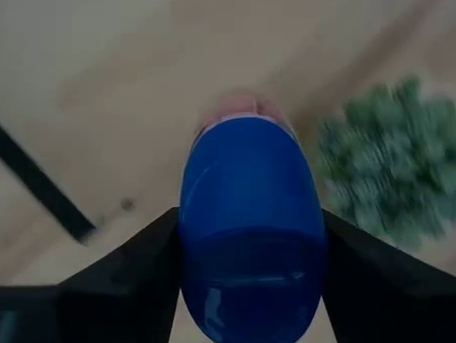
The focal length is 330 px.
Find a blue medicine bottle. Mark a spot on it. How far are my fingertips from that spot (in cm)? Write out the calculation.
Where the fingertips would meet: at (250, 228), depth ≈ 11.0 cm
Blue medicine bottle: at (247, 237), depth ≈ 8.2 cm
Forward = object depth - fingertip depth = 8.2 - 11.0 = -2.8 cm
Right of the fingertips ≈ -0.3 cm
Down from the fingertips ≈ -0.2 cm
Straight-line distance = sqrt(forward^2 + right^2 + down^2) = sqrt((-2.8)^2 + (-0.3)^2 + (-0.2)^2) = 2.8 cm
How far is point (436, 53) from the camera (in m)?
0.398
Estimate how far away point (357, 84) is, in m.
0.382
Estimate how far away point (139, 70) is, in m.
0.201
